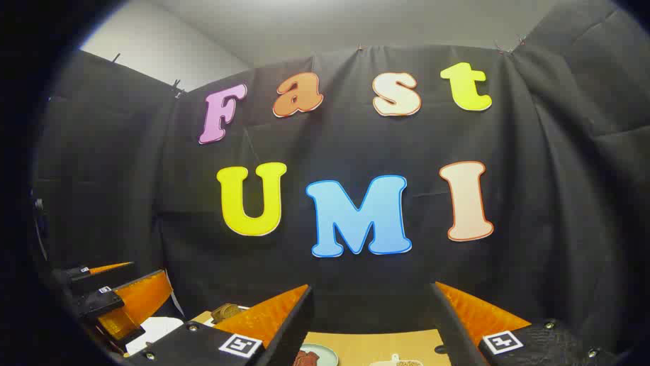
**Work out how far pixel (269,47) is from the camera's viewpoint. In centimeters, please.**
198.4

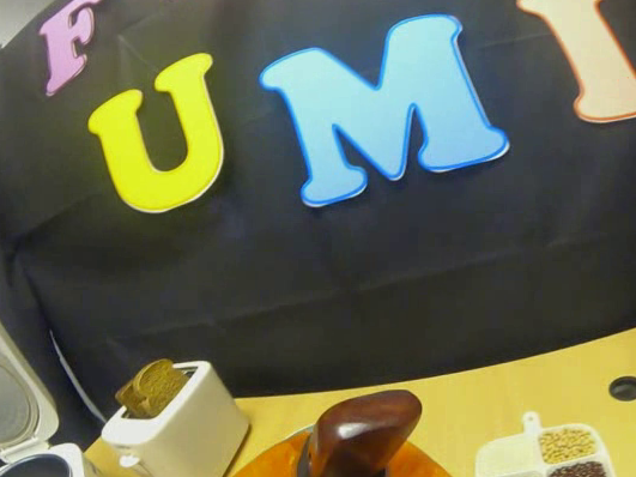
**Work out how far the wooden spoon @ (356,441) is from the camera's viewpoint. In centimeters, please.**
8.5

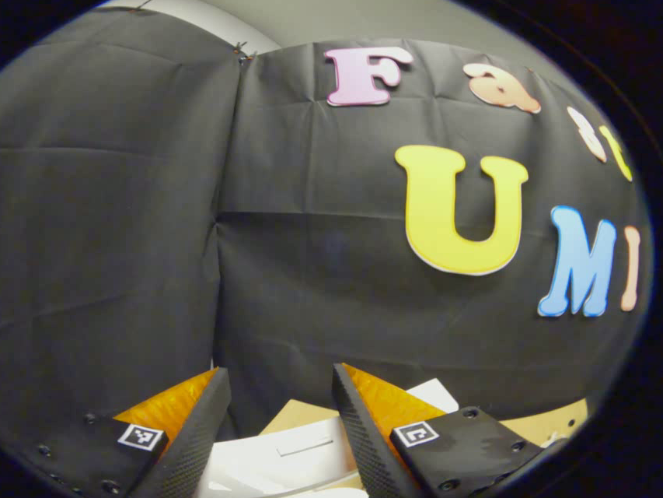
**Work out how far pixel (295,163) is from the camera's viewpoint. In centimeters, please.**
63.3

